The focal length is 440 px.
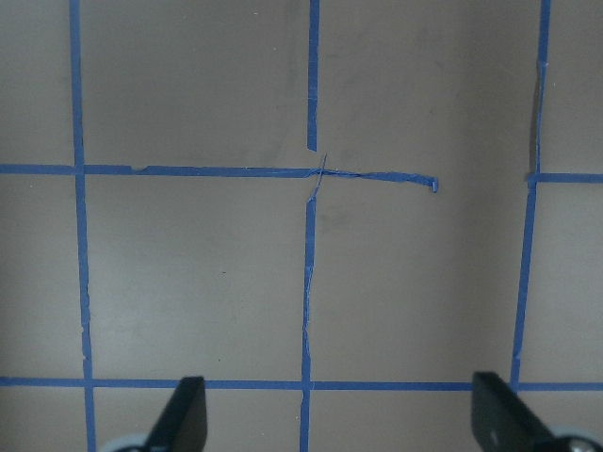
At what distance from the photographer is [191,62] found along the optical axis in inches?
17.70

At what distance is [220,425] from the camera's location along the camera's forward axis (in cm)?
50.2

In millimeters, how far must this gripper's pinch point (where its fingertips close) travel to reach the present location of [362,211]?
325

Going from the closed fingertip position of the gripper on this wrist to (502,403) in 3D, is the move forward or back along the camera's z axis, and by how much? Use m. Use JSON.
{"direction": "back", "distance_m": 0.037}

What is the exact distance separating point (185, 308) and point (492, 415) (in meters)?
0.40

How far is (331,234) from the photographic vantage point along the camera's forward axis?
475 millimetres

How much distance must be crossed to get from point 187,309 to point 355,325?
18.7 cm

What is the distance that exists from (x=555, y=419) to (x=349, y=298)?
0.28 metres

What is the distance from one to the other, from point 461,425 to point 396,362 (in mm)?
110

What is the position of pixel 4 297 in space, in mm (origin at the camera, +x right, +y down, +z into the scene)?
(-328, 76, 479)

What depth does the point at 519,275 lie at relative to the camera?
483mm

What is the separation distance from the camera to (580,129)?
1.520 ft

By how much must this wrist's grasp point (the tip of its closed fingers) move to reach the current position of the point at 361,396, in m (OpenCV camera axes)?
(0.055, 0.135, 0.339)

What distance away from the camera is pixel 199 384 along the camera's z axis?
0.460 feet

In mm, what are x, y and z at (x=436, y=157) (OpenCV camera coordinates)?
(143, -75, 466)

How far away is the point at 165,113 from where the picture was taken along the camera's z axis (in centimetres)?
45.6

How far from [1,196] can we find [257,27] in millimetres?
325

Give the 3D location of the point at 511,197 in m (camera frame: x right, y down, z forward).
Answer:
(0.225, -0.033, 0.472)

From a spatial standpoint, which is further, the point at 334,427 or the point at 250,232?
the point at 334,427

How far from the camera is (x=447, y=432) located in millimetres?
507

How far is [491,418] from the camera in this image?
13.0 centimetres

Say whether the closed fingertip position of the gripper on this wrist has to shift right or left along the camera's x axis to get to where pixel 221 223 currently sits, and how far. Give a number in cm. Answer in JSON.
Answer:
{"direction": "left", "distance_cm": 9.9}

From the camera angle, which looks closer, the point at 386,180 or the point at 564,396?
the point at 386,180

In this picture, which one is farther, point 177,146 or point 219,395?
point 219,395

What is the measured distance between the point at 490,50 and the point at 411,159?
137 millimetres
